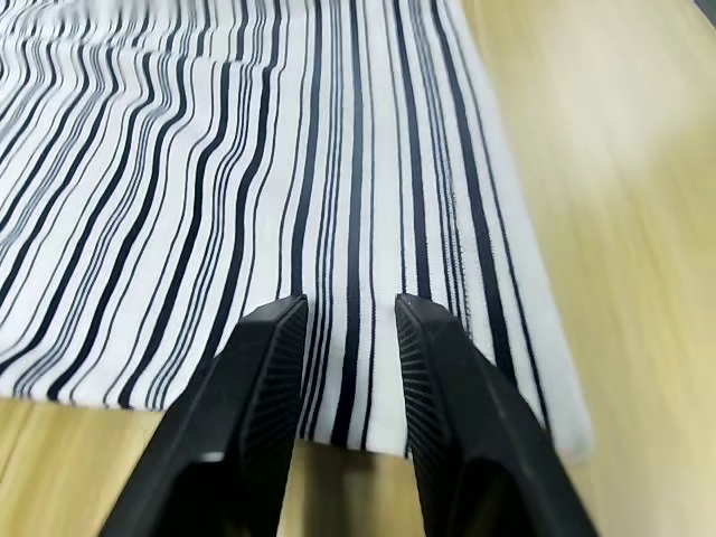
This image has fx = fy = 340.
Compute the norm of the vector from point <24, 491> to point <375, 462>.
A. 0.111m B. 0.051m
A
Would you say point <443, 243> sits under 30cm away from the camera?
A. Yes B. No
A
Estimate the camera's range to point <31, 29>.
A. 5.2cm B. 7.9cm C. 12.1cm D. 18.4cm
D
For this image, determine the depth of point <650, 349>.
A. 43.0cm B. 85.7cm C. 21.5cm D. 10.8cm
D
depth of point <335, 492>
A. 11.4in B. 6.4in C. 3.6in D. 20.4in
C
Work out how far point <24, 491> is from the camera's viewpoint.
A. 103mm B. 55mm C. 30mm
A
